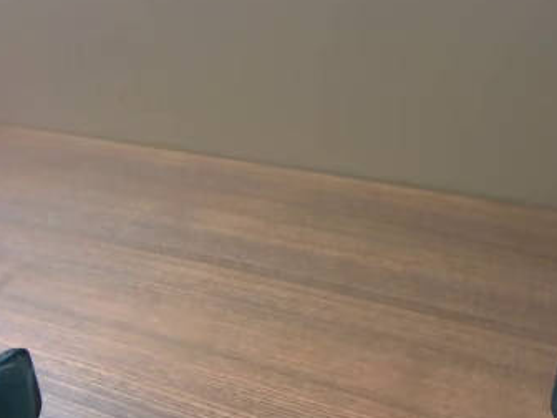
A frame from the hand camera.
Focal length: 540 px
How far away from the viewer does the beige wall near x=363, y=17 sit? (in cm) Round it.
About 55 cm
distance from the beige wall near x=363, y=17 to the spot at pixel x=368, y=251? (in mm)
About 248 mm
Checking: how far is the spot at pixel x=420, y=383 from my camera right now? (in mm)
About 353 mm
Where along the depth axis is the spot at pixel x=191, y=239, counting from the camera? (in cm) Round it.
About 51 cm
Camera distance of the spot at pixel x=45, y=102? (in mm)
About 766 mm
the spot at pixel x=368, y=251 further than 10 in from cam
Yes
